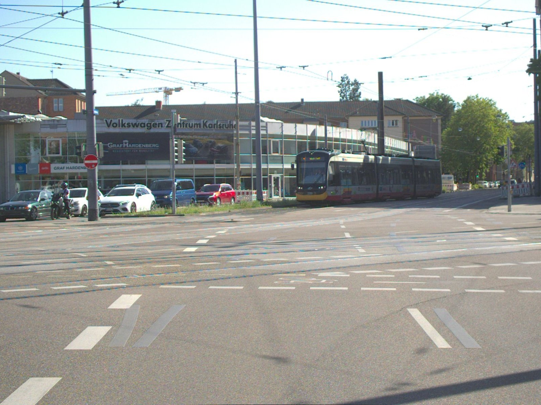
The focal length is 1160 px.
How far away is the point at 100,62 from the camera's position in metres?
47.5

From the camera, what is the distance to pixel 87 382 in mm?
9146

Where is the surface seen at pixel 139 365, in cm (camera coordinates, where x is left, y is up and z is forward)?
(112, -139, 994)

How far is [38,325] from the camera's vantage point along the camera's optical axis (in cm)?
1230

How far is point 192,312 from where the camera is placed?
1352cm

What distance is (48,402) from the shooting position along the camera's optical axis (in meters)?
8.44

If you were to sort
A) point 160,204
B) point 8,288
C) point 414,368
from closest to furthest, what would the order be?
point 414,368 < point 8,288 < point 160,204

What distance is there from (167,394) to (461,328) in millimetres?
4595

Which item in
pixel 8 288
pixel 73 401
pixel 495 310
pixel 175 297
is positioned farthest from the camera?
pixel 8 288

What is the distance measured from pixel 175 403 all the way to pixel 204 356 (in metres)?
2.12

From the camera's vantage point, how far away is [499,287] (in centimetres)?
1653

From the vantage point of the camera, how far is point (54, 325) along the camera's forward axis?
12427 millimetres

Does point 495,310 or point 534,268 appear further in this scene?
point 534,268

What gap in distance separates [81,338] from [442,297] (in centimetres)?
554

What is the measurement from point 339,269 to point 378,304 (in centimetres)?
477

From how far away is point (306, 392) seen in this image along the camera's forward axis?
8.79m

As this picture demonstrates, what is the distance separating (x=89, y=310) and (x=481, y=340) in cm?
476

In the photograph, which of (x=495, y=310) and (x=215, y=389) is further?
(x=495, y=310)

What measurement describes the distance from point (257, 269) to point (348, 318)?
21.1ft

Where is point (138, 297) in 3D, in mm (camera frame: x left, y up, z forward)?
(1711, -1224, 14985)

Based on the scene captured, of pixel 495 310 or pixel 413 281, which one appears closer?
pixel 495 310

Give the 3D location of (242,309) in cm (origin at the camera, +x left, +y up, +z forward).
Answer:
(34, -127, 1379)

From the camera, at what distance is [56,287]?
648 inches
